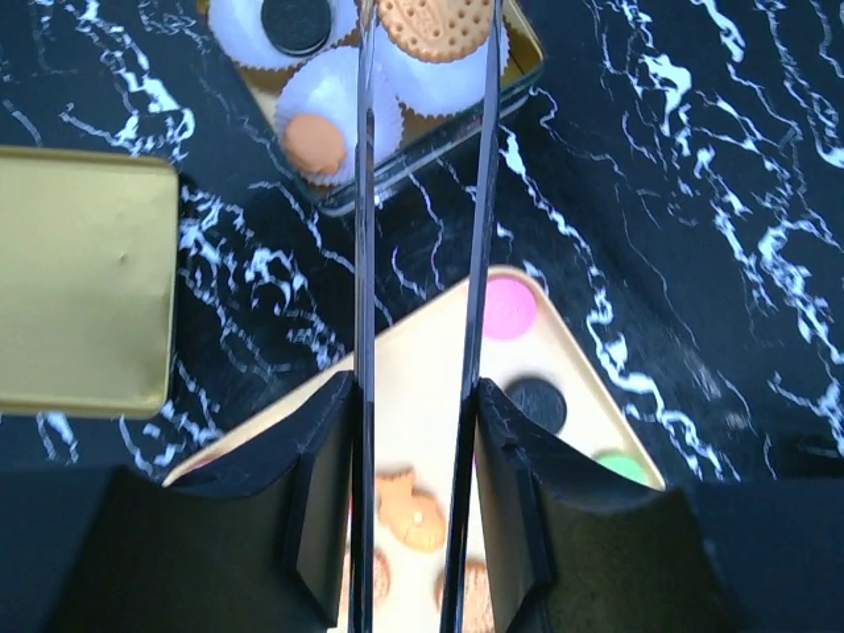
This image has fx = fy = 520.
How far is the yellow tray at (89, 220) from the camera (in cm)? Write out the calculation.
Actual size ≈ 18.0 cm
Edges: (89, 153), (89, 416)
Size in pixels = 416 − 153 = 263 px
Depth = focal length × actual size ÷ size in pixels = 520 × 18.0 ÷ 263 = 35.6 cm
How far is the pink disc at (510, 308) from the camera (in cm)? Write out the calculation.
Actual size ≈ 4.1 cm
Edges: (508, 339), (513, 280)
Size in pixels = √((513 − 508)² + (339 − 280)²) = 59 px
Depth = focal length × actual size ÷ size in pixels = 520 × 4.1 ÷ 59 = 36.1 cm
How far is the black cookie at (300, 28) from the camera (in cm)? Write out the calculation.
Actual size ≈ 4.4 cm
Edges: (264, 28), (330, 28)
Size in pixels = 330 − 264 = 66 px
Depth = focal length × actual size ÷ size in pixels = 520 × 4.4 ÷ 66 = 34.7 cm
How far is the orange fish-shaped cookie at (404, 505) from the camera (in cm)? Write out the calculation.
Actual size ≈ 6.3 cm
Edges: (381, 474), (437, 549)
Size in pixels = √((437 − 381)² + (549 − 474)²) = 94 px
Depth = focal length × actual size ÷ size in pixels = 520 × 6.3 ÷ 94 = 34.9 cm
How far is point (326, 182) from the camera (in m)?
0.333
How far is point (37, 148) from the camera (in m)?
0.352
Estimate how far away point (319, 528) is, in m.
0.086
